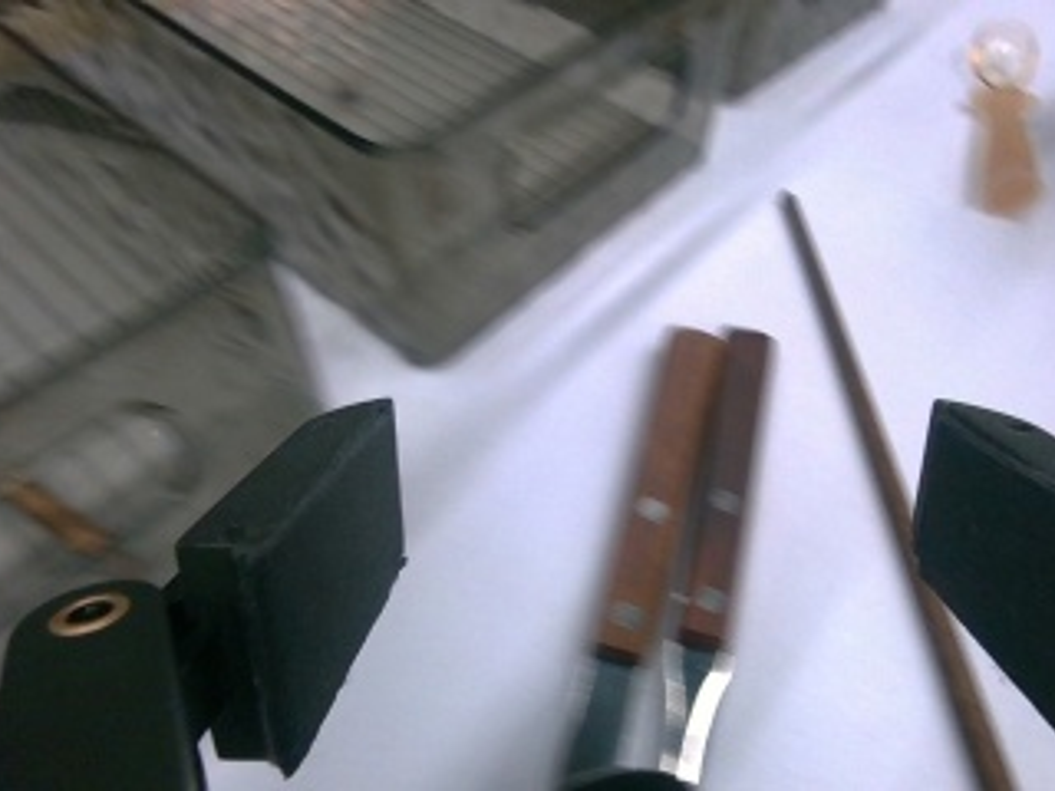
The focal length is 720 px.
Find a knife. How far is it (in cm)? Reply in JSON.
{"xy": [684, 400], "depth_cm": 19.8}
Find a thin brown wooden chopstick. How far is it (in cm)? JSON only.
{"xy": [970, 710], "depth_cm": 16.6}
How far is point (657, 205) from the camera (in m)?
0.265
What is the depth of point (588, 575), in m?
0.181
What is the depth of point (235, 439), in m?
0.156
